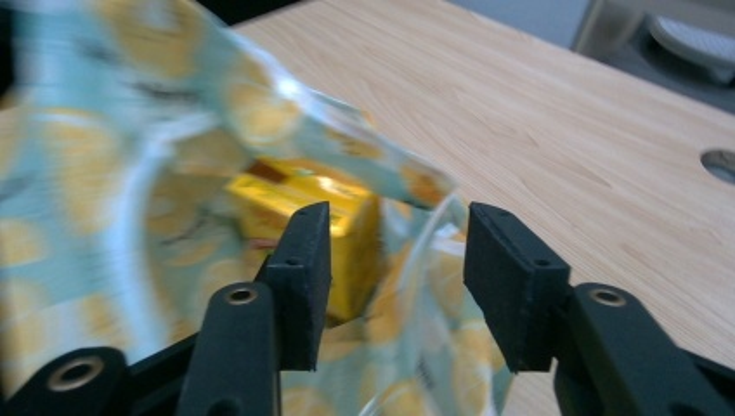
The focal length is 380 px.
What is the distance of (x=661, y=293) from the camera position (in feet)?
0.846

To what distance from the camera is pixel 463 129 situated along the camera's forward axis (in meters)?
0.374

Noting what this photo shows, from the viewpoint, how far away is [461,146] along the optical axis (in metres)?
0.358

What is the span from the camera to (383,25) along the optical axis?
1.707ft

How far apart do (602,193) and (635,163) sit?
0.189 feet

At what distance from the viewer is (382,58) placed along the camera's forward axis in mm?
464

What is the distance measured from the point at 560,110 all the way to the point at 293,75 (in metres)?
0.298

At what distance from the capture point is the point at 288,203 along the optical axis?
17.2 cm

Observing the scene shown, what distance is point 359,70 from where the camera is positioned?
0.447 metres

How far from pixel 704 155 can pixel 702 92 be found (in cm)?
143.0

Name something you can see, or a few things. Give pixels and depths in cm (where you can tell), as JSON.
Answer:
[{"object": "yellow box", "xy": [295, 195], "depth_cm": 17.6}, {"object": "bag", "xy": [104, 174]}]

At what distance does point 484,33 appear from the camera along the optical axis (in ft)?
1.650

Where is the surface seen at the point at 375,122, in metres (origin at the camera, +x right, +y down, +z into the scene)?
(0.009, -0.086, 0.382)

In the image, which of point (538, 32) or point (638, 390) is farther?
point (538, 32)

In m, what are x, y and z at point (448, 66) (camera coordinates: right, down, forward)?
(0.097, -0.169, 0.451)

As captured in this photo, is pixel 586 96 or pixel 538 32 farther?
pixel 538 32

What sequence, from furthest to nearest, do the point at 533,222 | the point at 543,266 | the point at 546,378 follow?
the point at 533,222
the point at 546,378
the point at 543,266

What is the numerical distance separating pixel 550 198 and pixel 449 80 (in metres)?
0.189
